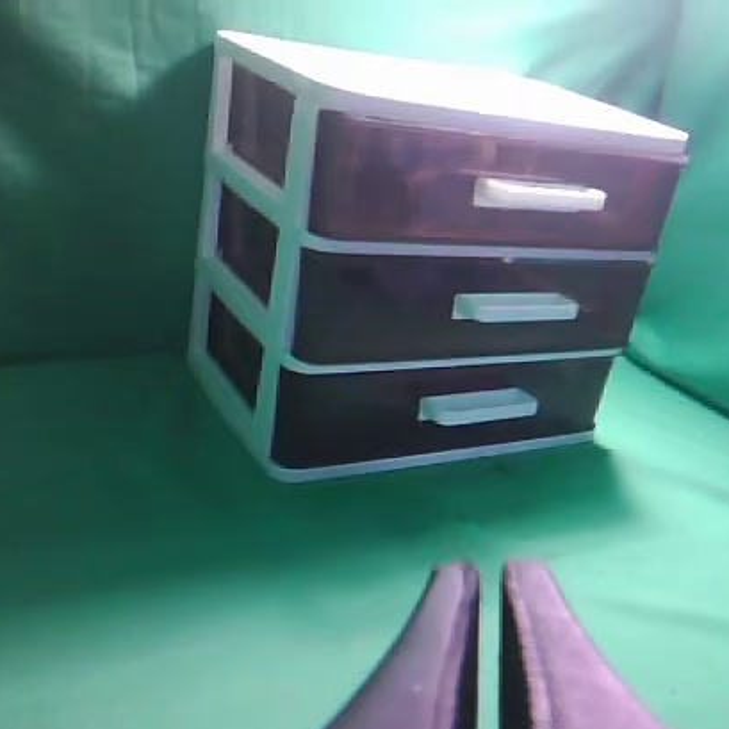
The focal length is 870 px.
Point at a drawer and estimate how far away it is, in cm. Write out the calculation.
Position in the image: (480, 182)
Opposite edges: (485, 244), (500, 136)
Span in pixels = sqrt((500 - 485)^2 + (244 - 136)^2) = 109 px
True span ≈ 7.9 cm
Depth = focal length * true span / span in pixels = 870 * 7.9 / 109 = 63.1 cm
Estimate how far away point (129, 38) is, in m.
0.695
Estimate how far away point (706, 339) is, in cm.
99.0
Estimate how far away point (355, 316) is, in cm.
63.5
